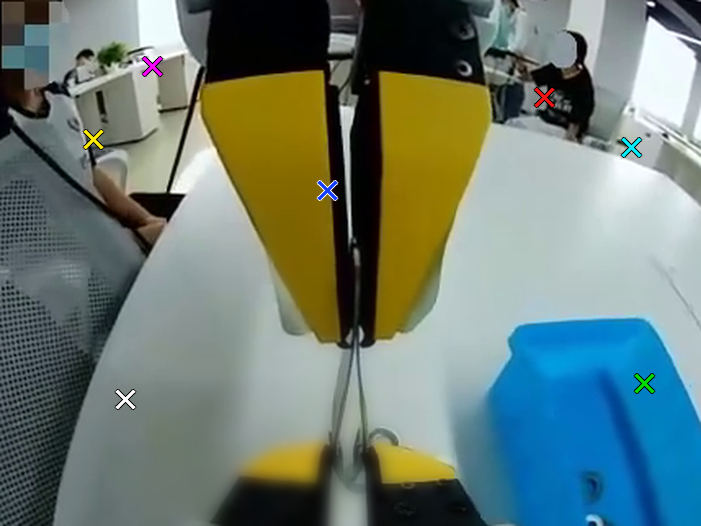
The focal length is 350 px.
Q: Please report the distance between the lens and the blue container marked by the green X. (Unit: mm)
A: 155
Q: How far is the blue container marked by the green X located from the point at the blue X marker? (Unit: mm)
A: 237
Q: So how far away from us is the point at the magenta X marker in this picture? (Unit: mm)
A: 2817
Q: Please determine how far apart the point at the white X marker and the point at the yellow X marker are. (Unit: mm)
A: 3771
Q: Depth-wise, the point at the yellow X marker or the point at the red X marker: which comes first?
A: point at the red X marker
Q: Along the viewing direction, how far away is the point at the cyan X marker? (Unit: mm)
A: 2252
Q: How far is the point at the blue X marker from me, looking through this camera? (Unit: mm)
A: 55
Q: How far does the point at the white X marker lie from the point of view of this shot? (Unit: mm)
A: 164
